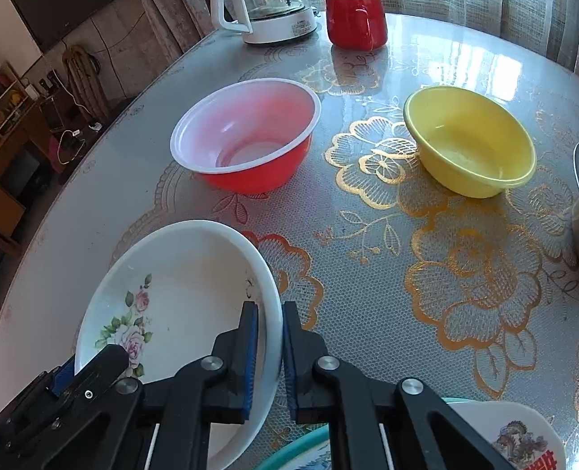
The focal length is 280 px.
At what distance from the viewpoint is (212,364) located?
0.07m

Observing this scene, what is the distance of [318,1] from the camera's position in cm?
59.4

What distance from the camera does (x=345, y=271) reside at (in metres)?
0.17

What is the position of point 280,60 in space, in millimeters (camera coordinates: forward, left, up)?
(338, 8, 251)

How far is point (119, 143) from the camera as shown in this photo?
0.32 m

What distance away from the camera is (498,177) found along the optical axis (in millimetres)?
180

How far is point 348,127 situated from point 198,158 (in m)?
0.14

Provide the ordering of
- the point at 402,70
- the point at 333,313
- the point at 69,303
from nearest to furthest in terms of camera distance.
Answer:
the point at 333,313, the point at 69,303, the point at 402,70

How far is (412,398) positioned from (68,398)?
0.512 feet

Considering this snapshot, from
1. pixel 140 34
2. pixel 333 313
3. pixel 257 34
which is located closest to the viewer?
pixel 333 313

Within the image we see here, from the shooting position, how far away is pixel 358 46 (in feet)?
1.01

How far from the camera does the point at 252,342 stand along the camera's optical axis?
0.09m

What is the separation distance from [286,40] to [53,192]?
241.9cm

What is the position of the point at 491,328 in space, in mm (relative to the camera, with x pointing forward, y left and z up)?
(132, -129, -58)

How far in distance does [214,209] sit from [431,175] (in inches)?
7.01

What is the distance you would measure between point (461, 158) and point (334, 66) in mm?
206

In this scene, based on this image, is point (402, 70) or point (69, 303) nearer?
point (69, 303)

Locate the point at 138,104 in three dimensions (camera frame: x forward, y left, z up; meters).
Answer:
(0.369, 0.246, 0.219)

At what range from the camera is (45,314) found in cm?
19.4

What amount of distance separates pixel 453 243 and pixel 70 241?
0.36 meters

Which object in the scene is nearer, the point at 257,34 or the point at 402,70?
the point at 402,70

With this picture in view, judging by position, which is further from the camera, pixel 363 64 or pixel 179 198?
pixel 363 64

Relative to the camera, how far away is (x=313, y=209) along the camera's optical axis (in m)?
0.20
